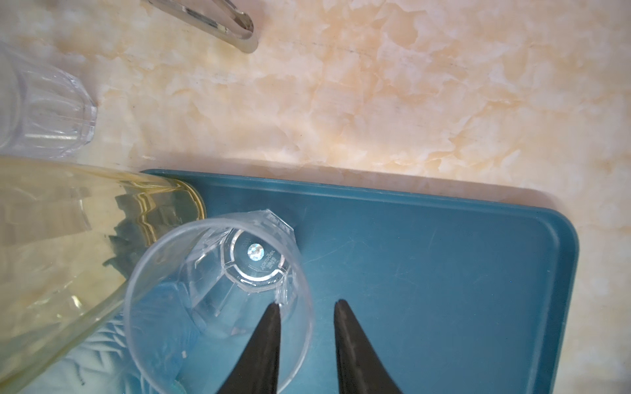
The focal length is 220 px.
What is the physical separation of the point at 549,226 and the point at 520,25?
157 millimetres

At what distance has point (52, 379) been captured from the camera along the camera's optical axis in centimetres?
9.4

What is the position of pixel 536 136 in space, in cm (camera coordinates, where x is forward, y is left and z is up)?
(18.6, -19.3, 4.0)

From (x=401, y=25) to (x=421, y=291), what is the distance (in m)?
0.207

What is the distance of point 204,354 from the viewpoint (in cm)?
19.4

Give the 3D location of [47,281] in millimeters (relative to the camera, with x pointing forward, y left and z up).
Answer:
(69, 80, -28)

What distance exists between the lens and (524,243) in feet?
0.622

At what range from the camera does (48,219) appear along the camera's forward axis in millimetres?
72

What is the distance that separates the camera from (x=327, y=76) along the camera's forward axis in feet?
0.590

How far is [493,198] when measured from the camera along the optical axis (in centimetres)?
19.0

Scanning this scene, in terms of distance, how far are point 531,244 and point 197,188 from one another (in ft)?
0.939

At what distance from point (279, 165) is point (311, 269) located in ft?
0.283

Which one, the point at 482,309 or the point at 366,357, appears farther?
the point at 482,309

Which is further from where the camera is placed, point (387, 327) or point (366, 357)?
point (387, 327)

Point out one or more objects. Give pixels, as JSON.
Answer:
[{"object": "clear faceted glass", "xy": [218, 290]}]

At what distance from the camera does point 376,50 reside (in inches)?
7.03

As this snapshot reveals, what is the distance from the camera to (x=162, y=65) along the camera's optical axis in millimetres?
178
